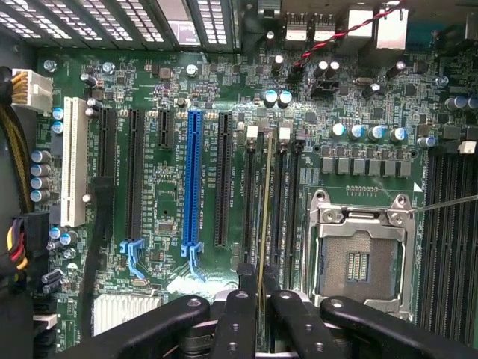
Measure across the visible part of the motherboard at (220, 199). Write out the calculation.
Physical span ~ 26.9 cm
Endpoints: (37, 200), (424, 198)
Apparent span = sqrt((424 - 37)**2 + (200 - 198)**2) = 387 px
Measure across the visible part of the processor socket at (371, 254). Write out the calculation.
Physical span ~ 7.7 cm
Endpoints: (303, 250), (413, 257)
Apparent span = sqrt((413 - 303)**2 + (257 - 250)**2) = 110 px
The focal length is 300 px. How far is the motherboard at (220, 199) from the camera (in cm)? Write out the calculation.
Distance from the camera = focal length * physical span / apparent span = 300 * 26.9 / 387 = 20.9 cm
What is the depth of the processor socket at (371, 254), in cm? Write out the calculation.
Distance from the camera = focal length * physical span / apparent span = 300 * 7.7 / 110 = 21.0 cm
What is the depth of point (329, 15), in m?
0.180
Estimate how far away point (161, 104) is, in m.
0.206
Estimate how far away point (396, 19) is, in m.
0.171
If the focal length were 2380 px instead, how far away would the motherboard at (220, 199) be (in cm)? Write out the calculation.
Distance from the camera = focal length * physical span / apparent span = 2380 * 26.9 / 387 = 165.4 cm
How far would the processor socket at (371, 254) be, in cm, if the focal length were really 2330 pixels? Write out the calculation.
Distance from the camera = focal length * physical span / apparent span = 2330 * 7.7 / 110 = 163.1 cm
